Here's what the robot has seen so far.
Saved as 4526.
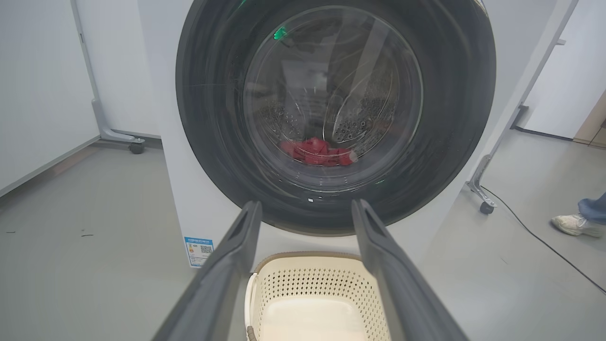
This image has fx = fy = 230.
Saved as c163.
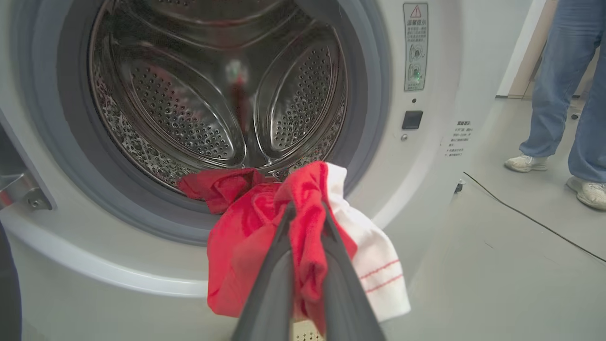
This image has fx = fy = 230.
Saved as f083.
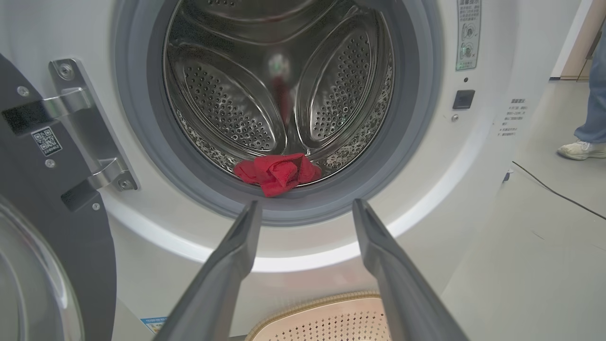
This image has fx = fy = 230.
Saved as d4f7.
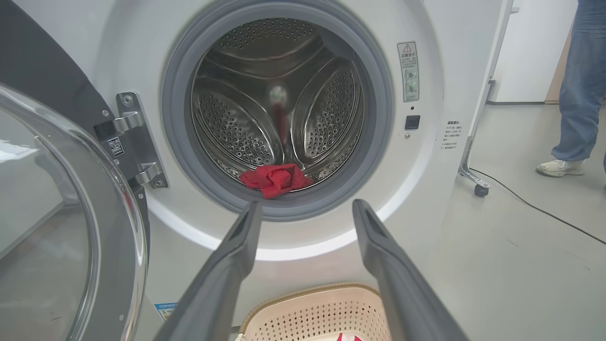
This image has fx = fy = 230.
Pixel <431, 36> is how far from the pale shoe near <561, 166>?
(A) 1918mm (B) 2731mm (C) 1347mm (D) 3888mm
C
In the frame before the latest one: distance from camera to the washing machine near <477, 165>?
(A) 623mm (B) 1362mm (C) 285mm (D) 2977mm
C
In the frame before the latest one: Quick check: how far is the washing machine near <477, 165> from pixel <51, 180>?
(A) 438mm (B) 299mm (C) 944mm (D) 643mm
A
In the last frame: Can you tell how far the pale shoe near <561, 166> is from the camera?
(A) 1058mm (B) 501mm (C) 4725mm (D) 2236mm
A
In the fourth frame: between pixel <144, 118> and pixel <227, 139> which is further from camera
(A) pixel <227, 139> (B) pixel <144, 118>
A
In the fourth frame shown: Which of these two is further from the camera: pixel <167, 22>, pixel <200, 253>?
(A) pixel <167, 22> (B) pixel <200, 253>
B
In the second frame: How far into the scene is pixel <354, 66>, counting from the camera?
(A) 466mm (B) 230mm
B
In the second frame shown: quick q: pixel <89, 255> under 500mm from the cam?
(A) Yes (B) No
A
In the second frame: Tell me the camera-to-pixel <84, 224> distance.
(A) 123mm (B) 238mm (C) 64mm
B
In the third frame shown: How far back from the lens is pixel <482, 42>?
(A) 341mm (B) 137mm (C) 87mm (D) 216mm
D
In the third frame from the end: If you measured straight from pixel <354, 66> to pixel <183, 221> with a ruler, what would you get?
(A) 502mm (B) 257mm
B
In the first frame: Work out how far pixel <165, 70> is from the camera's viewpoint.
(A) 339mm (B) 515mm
A
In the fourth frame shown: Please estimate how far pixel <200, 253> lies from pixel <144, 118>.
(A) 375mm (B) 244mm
B
